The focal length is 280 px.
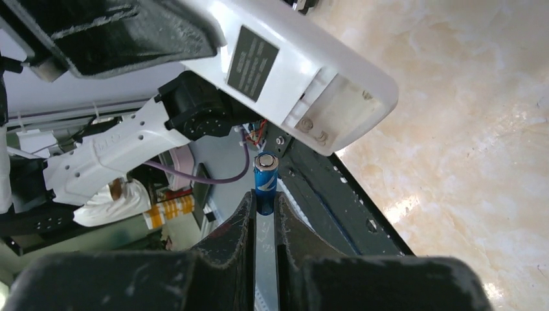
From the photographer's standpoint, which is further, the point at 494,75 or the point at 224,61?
the point at 494,75

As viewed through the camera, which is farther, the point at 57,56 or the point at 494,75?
the point at 494,75

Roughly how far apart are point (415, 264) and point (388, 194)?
0.979ft

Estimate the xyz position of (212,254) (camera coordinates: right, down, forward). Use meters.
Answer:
(-0.015, 0.024, 0.069)

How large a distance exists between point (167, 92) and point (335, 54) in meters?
0.32

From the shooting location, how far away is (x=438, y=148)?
0.25 m

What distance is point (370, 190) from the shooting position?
329 millimetres

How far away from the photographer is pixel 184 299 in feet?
0.10

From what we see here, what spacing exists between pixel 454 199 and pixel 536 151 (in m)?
0.07

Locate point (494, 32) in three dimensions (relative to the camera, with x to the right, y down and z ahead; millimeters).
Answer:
(157, -89, 197)

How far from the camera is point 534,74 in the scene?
7.33 inches

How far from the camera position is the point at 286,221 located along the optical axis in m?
0.10

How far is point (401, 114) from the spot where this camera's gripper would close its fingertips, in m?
0.19

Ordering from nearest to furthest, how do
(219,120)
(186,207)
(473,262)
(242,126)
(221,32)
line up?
(221,32)
(473,262)
(219,120)
(242,126)
(186,207)

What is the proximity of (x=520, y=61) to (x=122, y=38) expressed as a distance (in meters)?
0.25

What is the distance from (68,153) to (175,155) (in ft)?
1.49

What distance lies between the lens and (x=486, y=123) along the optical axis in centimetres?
21.5

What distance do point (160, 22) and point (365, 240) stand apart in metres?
0.33

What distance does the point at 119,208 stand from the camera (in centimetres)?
265.6

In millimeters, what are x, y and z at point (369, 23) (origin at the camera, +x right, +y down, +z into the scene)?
(94, -132, 274)

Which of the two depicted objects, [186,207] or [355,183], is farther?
[186,207]

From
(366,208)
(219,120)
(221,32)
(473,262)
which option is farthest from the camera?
(219,120)

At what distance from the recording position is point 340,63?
10.4 centimetres

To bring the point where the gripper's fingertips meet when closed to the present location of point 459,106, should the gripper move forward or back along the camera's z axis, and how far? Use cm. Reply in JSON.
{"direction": "forward", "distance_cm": 8.0}

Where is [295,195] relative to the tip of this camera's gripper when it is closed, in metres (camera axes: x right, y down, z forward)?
(0.037, 0.041, 0.300)

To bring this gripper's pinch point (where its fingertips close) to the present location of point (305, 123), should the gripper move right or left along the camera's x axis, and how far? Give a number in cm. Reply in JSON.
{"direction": "right", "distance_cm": 2.0}

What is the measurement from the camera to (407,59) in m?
0.25
